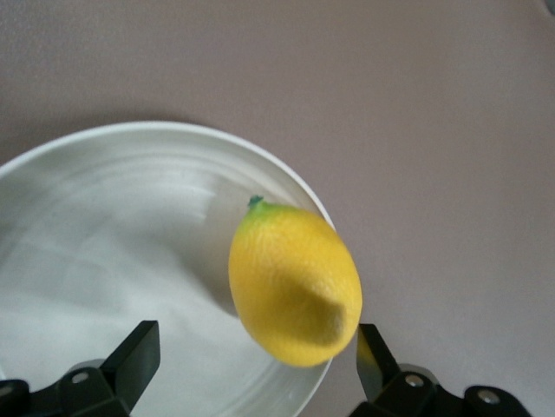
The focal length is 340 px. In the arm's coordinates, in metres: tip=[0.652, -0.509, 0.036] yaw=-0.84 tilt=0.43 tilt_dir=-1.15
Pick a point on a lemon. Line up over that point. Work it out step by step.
Lemon: at (293, 275)
Where the gripper would land: (259, 339)
Offset right in the image ≈ 0.008 m
Offset up in the image ≈ 0.041 m
Image right, in the arm's axes = (cos(yaw), sin(yaw)) = (cos(-0.84), sin(-0.84)) = (0.667, -0.745)
Image up, in the arm's axes = (-sin(yaw), cos(yaw)) = (0.745, 0.667)
Move = offset right · image right + offset up · image up = 0.008 · (0.667, -0.745) + 0.041 · (0.745, 0.667) = (0.036, 0.021) m
Target = tip + move = (0.652, -0.509) + (0.036, 0.021) = (0.688, -0.488) m
Distance to move = √(0.036² + 0.021²) = 0.042 m
Lined up to begin with (within 0.02 m)? 0.042 ≥ 0.02, so no
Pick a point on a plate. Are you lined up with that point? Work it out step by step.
Plate: at (120, 215)
Where the gripper would land: (259, 339)
Offset right in the image ≈ -0.057 m
Offset up in the image ≈ 0.063 m
Image right, in the arm's axes = (cos(yaw), sin(yaw)) = (cos(-0.84), sin(-0.84)) = (0.667, -0.745)
Image up, in the arm's axes = (-sin(yaw), cos(yaw)) = (0.745, 0.667)
Move = offset right · image right + offset up · image up = -0.057 · (0.667, -0.745) + 0.063 · (0.745, 0.667) = (0.009, 0.084) m
Target = tip + move = (0.652, -0.509) + (0.009, 0.084) = (0.661, -0.425) m
Distance to move = √(0.009² + 0.084²) = 0.084 m
Lined up (within 0.02 m)? 0.084 ≥ 0.02, so no
